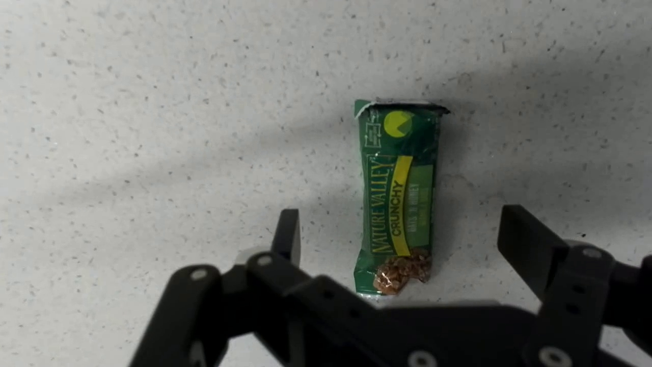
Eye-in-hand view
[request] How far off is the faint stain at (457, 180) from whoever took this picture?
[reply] 22.8 cm
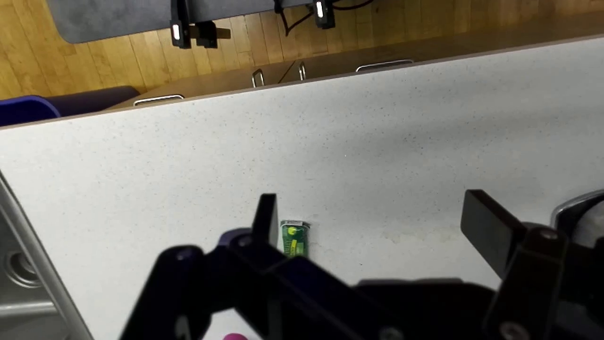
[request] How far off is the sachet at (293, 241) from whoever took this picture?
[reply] 62.7 cm
